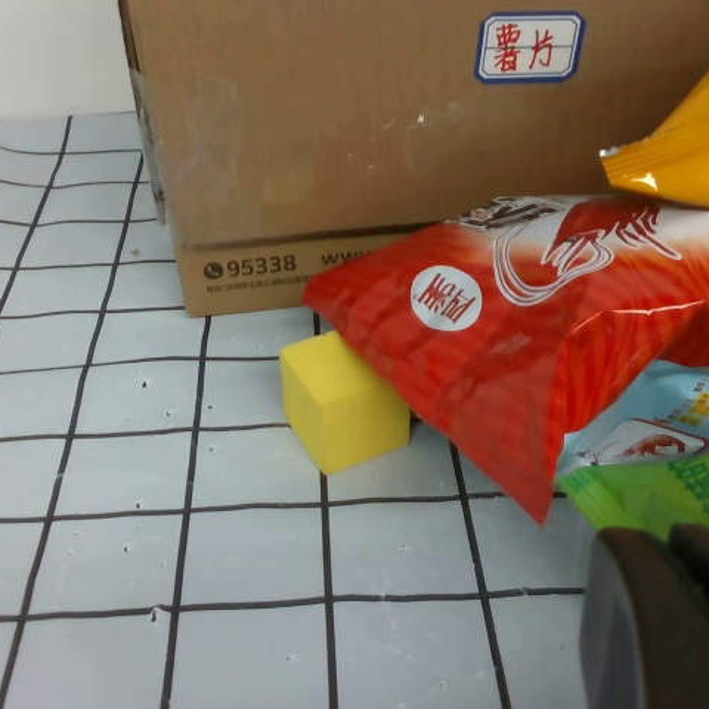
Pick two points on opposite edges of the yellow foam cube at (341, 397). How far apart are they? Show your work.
Real span ≈ 4.6 cm
Edges: (318, 335), (365, 459)
Span in pixels = √((365 − 318)² + (459 − 335)²) = 133 px
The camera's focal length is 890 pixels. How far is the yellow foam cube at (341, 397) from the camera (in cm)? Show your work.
Depth = focal length × real span / span in pixels = 890 × 4.6 / 133 = 30.8 cm
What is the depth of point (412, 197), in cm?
35.6
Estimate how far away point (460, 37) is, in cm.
31.4
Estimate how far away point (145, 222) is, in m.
0.453
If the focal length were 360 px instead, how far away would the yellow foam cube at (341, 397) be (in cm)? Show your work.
Depth = focal length × real span / span in pixels = 360 × 4.6 / 133 = 12.5 cm
